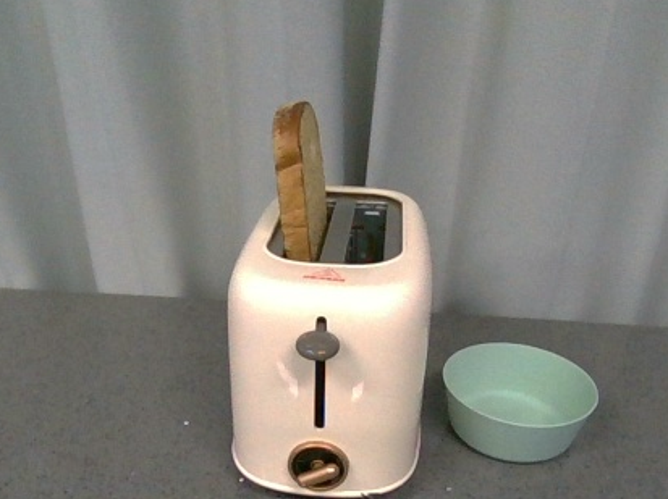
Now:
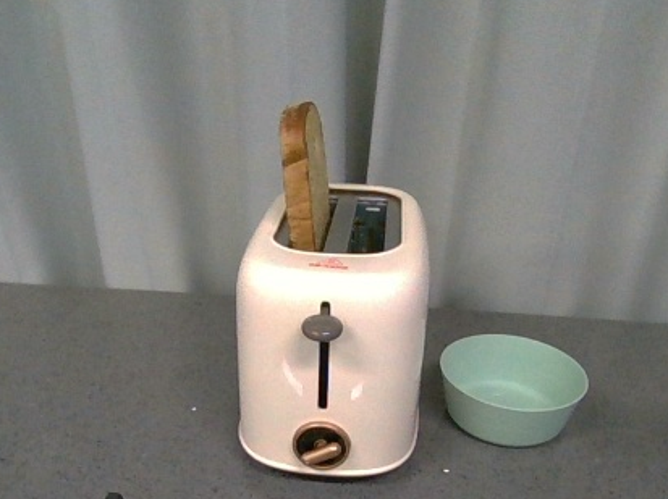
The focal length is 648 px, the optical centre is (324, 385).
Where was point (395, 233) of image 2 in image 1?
[395, 239]
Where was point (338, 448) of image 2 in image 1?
[336, 469]
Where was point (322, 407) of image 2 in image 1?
[319, 427]
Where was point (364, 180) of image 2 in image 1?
[363, 180]
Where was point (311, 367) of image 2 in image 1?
[307, 385]
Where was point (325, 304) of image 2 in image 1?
[321, 319]
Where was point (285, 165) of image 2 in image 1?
[279, 169]
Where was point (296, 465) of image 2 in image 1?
[292, 487]
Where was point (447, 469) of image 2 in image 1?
[450, 487]
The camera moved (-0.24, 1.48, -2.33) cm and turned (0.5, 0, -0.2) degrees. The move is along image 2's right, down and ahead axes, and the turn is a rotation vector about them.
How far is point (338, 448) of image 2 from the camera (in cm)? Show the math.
Same point in image 1: (336, 469)
Lens distortion: small
Corrected for the turn = (336, 469) rotated by (-0.5, 0, 0.2) degrees = (336, 475)
Disparity in y = 475 - 448 = 27 px
Pixels from centre = 475 - 385 = 90 px
Depth = (focal length * move down - pixels from centre * move ahead) / disparity = (648 * 1.48 - 90 * (-2.33)) / 27 = (959.04 - (-209.7)) / 27 = 1168.74 / 27 = 43.3 cm
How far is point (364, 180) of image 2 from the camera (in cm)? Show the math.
Same point in image 1: (363, 180)
Lens distortion: small
Corrected for the turn = (363, 180) rotated by (-0.5, 0, 0.2) degrees = (364, 186)
Disparity in y = 186 - 180 = 6 px, too small to triangulate
Estimated depth: about 67.4 cm
